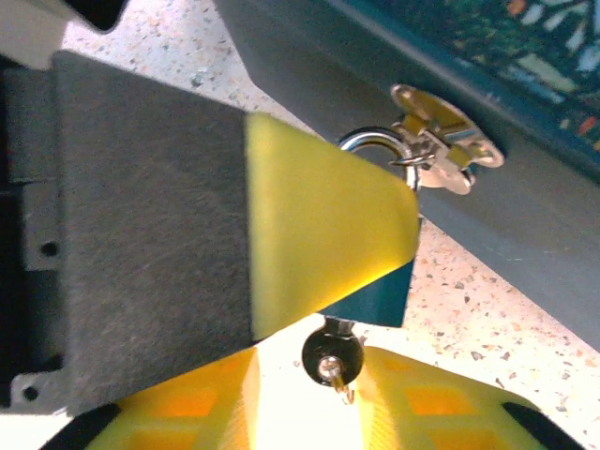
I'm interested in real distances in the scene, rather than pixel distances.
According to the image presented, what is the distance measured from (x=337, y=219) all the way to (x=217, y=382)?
0.041 metres

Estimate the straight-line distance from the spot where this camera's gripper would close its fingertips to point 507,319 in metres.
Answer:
0.086

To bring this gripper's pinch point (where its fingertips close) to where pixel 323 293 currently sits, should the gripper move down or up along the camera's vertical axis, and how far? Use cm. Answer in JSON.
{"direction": "up", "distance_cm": 2.4}

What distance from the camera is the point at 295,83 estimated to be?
12.4 centimetres

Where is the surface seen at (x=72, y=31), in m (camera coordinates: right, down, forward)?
(-0.124, -0.107, 0.196)

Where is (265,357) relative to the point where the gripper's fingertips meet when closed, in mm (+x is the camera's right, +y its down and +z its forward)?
(-17, 21, 65)

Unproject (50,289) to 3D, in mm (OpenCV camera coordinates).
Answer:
(-47, 11, 68)

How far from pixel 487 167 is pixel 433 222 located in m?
0.070

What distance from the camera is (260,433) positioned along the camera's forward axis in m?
0.157

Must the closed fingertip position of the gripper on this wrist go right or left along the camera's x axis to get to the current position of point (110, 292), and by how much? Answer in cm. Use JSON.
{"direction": "left", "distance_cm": 3.1}

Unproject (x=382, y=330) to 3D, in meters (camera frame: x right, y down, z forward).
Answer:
(0.032, 0.041, 0.146)

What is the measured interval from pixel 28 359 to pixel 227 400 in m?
0.039

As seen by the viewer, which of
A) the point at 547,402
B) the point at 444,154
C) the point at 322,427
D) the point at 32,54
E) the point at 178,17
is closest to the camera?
the point at 444,154

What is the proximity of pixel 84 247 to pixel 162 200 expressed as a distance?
0.56 inches

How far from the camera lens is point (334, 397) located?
0.491 ft

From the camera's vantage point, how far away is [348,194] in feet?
0.203

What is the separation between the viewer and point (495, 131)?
60 mm

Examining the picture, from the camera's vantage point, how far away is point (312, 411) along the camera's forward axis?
152 millimetres

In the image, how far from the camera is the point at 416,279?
144mm

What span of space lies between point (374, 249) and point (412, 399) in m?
0.031

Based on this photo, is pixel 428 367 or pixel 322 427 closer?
pixel 428 367

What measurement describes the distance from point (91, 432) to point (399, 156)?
0.244ft

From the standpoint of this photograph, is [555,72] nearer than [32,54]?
Yes

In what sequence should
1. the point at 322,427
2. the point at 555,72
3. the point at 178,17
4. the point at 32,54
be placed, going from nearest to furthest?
the point at 555,72, the point at 32,54, the point at 322,427, the point at 178,17

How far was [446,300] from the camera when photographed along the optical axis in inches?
5.53

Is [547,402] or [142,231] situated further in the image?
[547,402]

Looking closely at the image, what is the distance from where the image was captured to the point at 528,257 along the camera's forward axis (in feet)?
0.314
